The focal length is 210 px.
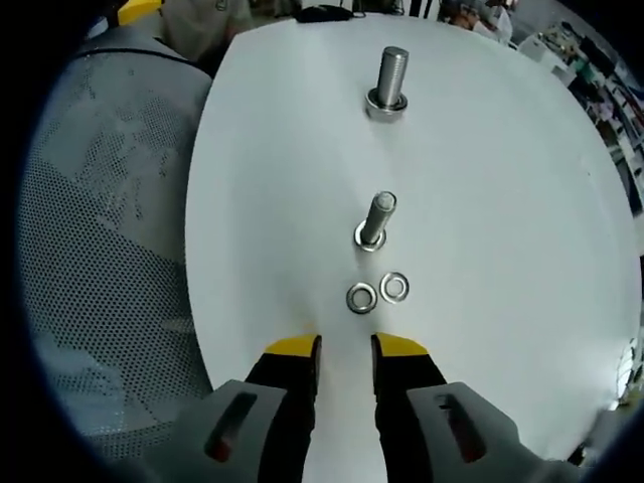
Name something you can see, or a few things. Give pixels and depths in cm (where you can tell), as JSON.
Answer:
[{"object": "grey mesh chair", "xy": [102, 252]}, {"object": "white table", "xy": [483, 201], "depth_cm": 14.1}, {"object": "larger stud", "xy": [390, 81], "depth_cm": 12.2}, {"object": "smaller stud", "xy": [377, 220], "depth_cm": 9.1}]

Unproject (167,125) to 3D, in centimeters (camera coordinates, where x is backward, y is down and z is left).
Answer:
(-16.2, -13.5, 19.3)

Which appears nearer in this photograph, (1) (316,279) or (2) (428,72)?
(1) (316,279)

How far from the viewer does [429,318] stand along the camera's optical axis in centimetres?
12.3

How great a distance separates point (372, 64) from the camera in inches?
7.43

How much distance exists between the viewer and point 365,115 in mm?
165

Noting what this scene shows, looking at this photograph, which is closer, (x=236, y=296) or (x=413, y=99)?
(x=236, y=296)

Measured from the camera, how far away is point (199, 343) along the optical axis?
12.5cm

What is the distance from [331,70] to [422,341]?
0.28 metres

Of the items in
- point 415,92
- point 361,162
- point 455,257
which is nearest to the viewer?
point 455,257

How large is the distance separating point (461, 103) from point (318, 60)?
179 millimetres

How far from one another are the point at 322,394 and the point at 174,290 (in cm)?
14.7

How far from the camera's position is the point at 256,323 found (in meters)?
0.13

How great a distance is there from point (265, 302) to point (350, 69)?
9.91 inches

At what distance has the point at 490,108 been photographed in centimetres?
17.0

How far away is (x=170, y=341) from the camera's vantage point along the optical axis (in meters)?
0.13

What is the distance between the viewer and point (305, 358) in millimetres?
79

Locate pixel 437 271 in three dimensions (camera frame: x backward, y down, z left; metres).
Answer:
(-0.130, 0.020, -0.069)
